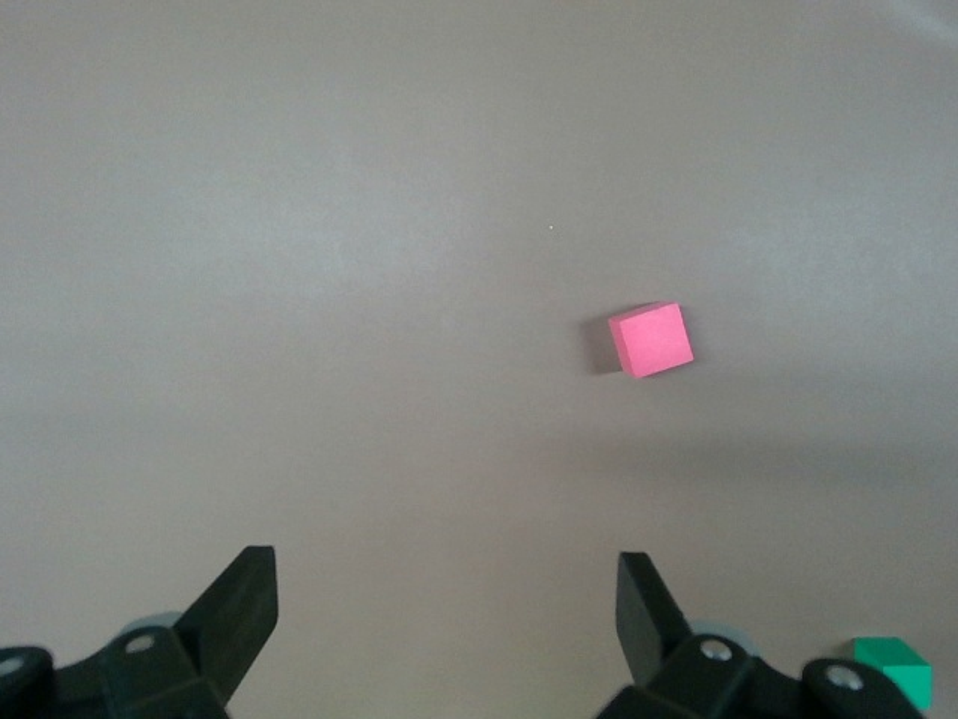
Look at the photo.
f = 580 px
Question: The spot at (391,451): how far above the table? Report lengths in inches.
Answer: Approx. 0.0 inches

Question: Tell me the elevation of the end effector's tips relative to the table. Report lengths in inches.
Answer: Approx. 18.6 inches

